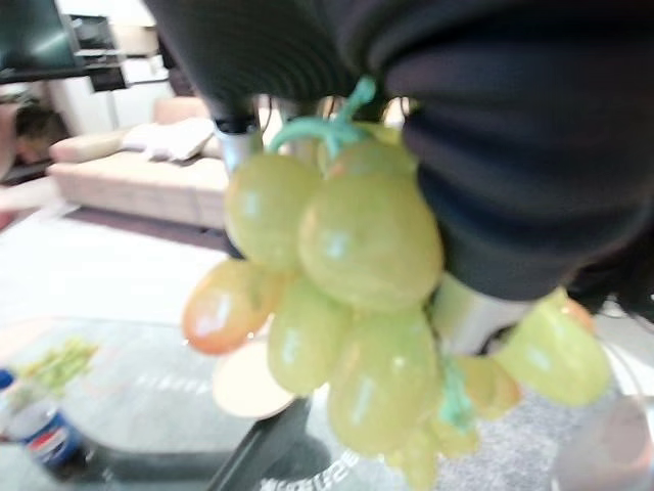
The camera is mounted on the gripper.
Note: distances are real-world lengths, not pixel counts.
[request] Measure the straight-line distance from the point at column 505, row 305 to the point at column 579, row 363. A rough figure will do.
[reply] Approximately 46mm
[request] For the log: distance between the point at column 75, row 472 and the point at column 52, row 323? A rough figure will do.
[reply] Approximately 476mm
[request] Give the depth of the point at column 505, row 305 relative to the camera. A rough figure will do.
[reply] Approximately 70mm
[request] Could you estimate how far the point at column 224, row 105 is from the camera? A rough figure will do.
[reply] Approximately 92mm
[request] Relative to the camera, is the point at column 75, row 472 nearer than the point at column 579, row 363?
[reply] No
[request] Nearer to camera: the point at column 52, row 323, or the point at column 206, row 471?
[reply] The point at column 206, row 471
